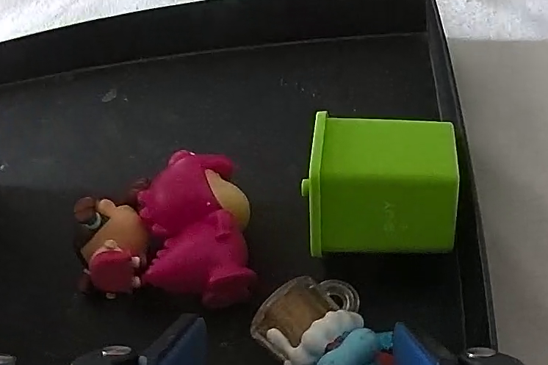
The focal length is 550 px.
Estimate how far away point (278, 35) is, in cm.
30.8
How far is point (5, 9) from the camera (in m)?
0.498
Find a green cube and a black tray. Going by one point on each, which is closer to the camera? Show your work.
Green cube: pixel (380, 186), depth ≈ 17.3 cm
Black tray: pixel (78, 110), depth ≈ 30.5 cm
Comparison: 17.3 < 30.5
Closer: green cube
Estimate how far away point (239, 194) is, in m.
0.208
